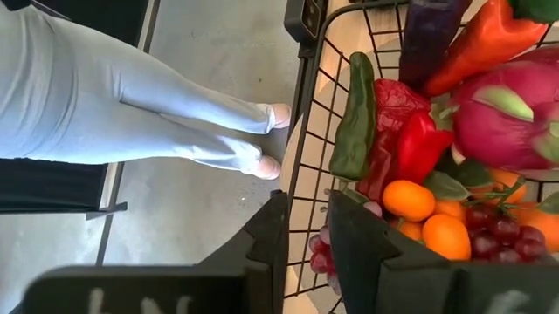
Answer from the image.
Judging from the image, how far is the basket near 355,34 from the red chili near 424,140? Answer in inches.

7.8

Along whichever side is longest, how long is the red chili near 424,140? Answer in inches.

2.3

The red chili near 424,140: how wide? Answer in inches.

1.5

